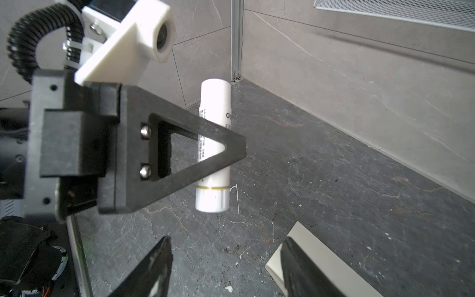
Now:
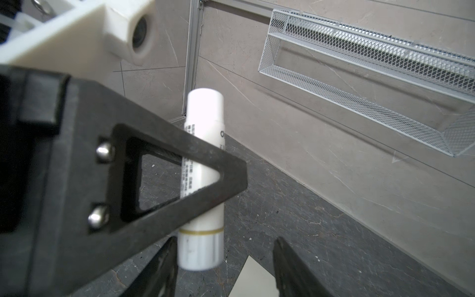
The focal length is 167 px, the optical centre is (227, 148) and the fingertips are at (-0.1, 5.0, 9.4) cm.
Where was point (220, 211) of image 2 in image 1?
[226, 173]
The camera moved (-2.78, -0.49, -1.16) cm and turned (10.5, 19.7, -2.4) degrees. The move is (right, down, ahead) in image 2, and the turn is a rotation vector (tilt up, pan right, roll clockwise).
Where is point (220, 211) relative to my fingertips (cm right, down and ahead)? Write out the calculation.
In image 1: (226, 173)
Lens distortion: small
Corrected for the turn = (226, 173) rotated by (-10.5, -19.7, 2.4) degrees = (162, 207)
Shift in x = 162 - 220 = -58 px
Pixels from centre = 162 - 227 = -65 px
Depth = (focal length * move right - pixels from centre * move ahead) / shift = (167 * (-2.78) - (-65) * (-1.16)) / (-58) = (-464.26 - 75.4) / (-58) = -539.66 / (-58) = 9.3 cm
Right of the camera ~ -0.4 cm
Down from the camera ~ 3.3 cm
From the fingertips = (right, down, depth) - fingertips = (-0.4, 3.3, 9.3) - (-0.1, 5.0, 9.4) = (-0.3, -1.7, -0.1) cm
Between the fingers? maybe
